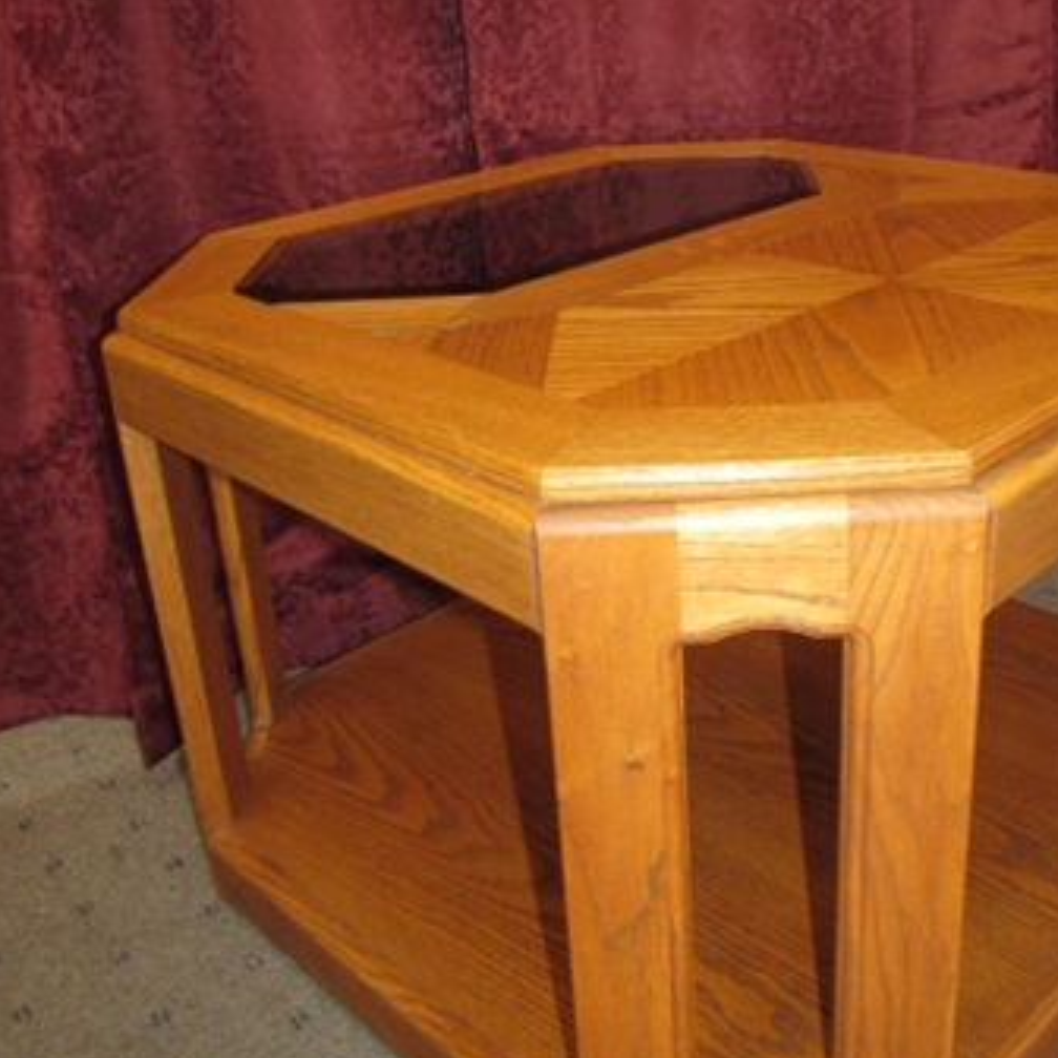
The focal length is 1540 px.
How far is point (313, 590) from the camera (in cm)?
168.1
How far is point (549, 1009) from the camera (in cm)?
112.4
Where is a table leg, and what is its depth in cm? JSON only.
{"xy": [880, 842], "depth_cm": 89.2}
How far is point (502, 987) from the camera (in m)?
1.146
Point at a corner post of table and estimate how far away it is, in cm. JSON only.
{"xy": [905, 839], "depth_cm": 89.1}
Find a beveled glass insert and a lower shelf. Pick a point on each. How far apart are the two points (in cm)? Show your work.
Beveled glass insert: pixel (524, 231), depth ≈ 133.0 cm
Lower shelf: pixel (477, 867), depth ≈ 126.7 cm
Offset across the image ≈ 53.2 cm
Depth offset = 133.0 - 126.7 = 6.3 cm
Straight-line distance = sqrt(offset across the image^2 + depth offset^2) = sqrt(53.2^2 + 6.3^2) = 53.6 cm
